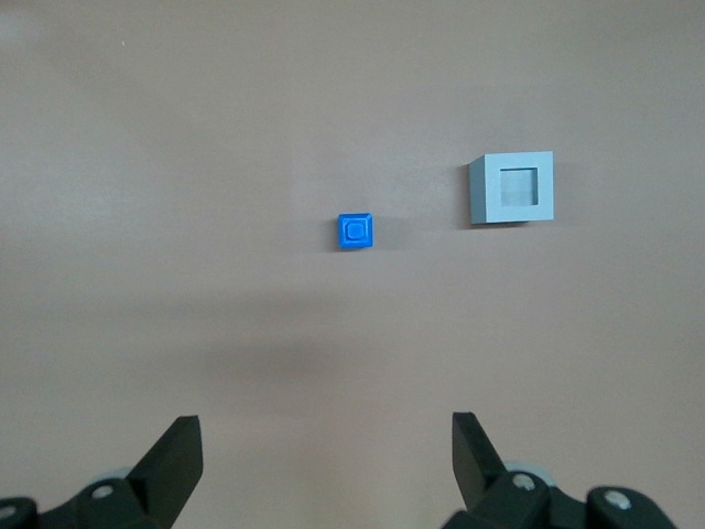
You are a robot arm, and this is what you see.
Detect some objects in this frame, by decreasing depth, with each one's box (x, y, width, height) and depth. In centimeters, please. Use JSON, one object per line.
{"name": "small blue cube", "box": [338, 213, 35, 36], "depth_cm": 57.3}
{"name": "small blue cube", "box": [469, 151, 85, 73], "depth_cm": 57.0}

